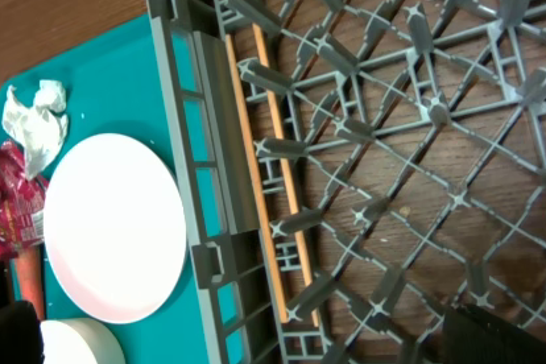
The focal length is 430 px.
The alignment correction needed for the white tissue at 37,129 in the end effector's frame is 8.8 inches left and 3.2 inches down.
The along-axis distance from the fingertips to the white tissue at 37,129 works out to 14.2 inches.
